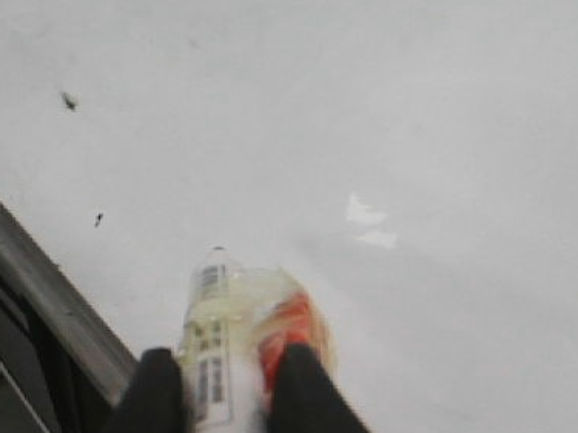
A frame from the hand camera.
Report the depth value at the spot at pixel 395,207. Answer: 24.5 cm.
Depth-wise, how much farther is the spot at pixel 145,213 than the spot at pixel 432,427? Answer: 7.9 cm.
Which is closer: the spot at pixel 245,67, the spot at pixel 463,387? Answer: The spot at pixel 463,387.
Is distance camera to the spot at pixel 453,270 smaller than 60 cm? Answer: Yes.
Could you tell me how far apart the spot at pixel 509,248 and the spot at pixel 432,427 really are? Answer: 5.7 cm.
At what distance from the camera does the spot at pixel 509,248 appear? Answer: 22.3 cm.
